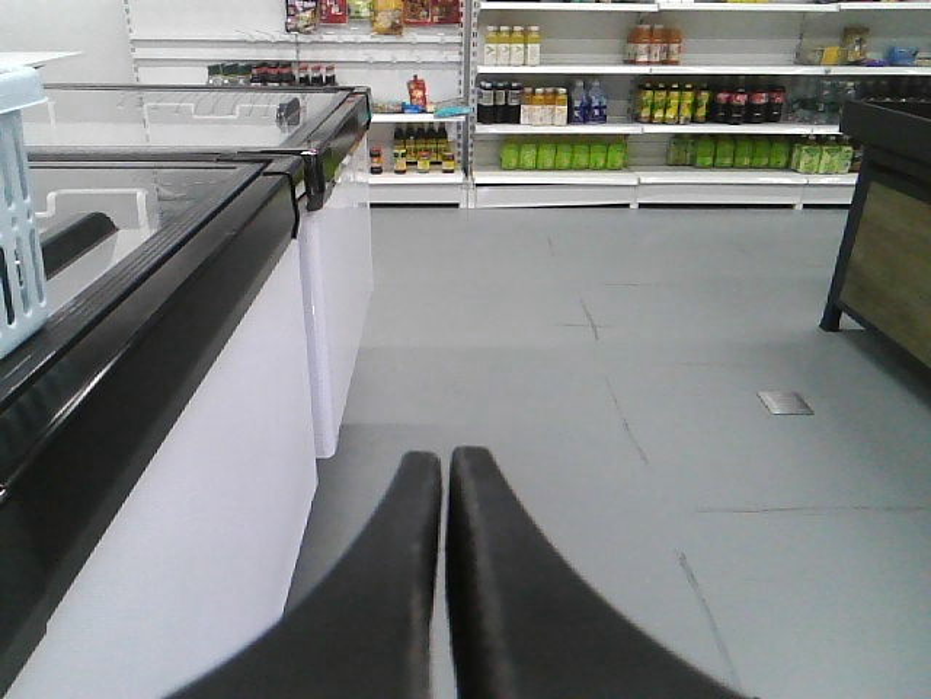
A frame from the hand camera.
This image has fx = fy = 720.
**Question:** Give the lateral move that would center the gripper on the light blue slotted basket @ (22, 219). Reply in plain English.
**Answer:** Estimate: 231 millimetres left.

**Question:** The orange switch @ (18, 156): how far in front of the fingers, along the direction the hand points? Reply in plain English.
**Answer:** I don't see any orange switch in this image.

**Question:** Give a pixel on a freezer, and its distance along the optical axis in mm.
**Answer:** (162, 334), 463 millimetres

